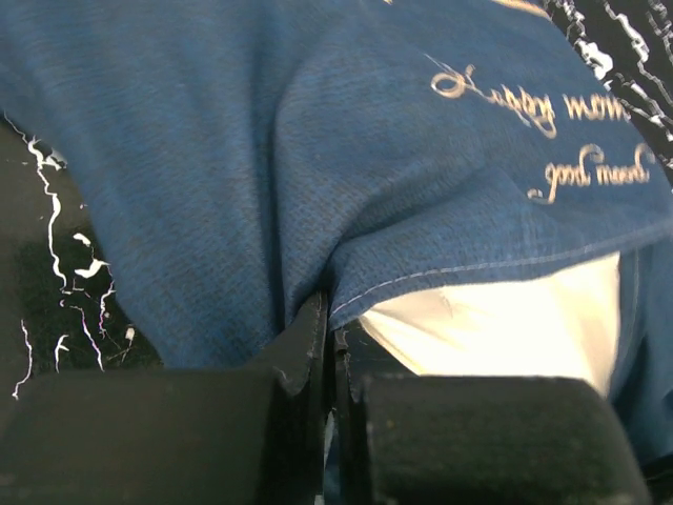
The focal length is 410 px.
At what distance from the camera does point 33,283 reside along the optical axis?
24.4 centimetres

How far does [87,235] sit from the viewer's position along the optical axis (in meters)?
0.256

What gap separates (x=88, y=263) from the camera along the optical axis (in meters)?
0.252

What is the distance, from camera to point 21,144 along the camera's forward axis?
262 mm

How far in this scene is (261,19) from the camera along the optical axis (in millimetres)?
213

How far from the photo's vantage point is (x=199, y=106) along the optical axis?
7.55 inches

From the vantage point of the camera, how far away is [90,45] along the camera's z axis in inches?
7.85

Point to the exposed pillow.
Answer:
[505,316]

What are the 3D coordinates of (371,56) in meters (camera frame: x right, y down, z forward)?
(0.017, -0.104, 0.211)

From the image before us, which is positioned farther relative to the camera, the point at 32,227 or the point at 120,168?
the point at 32,227

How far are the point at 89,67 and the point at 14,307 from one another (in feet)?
0.484

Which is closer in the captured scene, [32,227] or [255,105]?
[255,105]

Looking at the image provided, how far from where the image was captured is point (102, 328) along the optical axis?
0.803 feet

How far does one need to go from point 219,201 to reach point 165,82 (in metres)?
0.072

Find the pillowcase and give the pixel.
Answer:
(263, 158)

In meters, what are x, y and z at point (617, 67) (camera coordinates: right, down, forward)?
(0.253, -0.171, 0.367)

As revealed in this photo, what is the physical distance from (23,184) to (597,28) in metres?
0.483

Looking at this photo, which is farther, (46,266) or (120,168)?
(46,266)

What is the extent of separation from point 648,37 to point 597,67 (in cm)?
7.1
